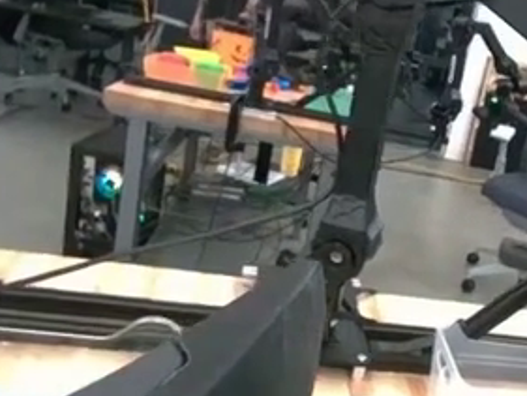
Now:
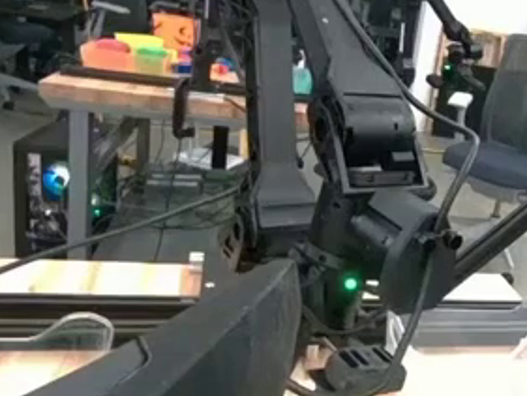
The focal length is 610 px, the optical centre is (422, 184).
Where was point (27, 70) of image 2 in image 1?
[85, 75]
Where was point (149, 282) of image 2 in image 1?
[204, 291]
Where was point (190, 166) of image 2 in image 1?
[234, 179]
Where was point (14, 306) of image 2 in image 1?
[80, 304]
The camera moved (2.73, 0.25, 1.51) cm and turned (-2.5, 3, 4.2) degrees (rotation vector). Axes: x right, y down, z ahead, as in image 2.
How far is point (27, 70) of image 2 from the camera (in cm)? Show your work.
Same point in image 1: (85, 75)
Lens distortion: small
Without the rotation = (85, 75) rotated by (2.5, -3, -4.2) degrees = (31, 71)
Parallax in x = 31 - 27 = 4 px, too small to triangulate
Depth by eye ~ 400.1 cm
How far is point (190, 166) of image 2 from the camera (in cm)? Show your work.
Same point in image 1: (234, 179)
Lens distortion: small
Without the rotation = (234, 179) rotated by (2.5, -3, -4.2) degrees = (197, 167)
Parallax in x = 197 - 190 = 7 px, too small to triangulate
Depth by eye ~ 295.5 cm
